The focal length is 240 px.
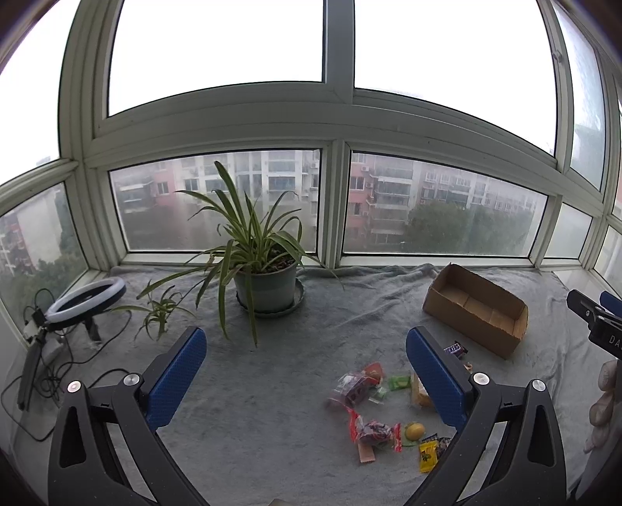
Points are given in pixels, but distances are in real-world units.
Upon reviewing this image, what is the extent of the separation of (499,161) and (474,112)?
6.10 inches

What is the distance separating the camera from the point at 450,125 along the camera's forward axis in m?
0.406

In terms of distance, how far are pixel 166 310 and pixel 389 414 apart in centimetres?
41.7

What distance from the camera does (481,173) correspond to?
0.504m

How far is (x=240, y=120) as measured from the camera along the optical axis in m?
0.415

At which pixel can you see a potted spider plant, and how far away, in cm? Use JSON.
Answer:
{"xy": [266, 272], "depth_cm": 45.1}

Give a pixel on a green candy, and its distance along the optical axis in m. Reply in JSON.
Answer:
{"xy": [399, 381], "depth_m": 0.336}

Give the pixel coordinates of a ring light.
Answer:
(82, 301)

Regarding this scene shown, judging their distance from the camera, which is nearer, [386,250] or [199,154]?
[199,154]

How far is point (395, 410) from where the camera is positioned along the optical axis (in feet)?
0.967

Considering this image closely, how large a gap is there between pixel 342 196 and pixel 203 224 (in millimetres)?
374

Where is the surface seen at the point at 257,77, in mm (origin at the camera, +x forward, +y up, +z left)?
(397, 388, 105)

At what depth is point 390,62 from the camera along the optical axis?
15.77 inches

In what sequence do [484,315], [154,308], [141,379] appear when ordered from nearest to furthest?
[141,379], [154,308], [484,315]

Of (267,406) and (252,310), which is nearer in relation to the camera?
(267,406)

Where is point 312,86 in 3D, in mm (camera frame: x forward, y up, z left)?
(389, 343, -13)

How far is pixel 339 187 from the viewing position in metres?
0.501

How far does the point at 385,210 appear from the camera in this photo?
594mm

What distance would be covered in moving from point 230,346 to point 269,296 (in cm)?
11.9

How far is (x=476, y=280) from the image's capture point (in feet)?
1.656

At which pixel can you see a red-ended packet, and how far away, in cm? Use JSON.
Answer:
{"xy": [374, 428], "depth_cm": 24.6}
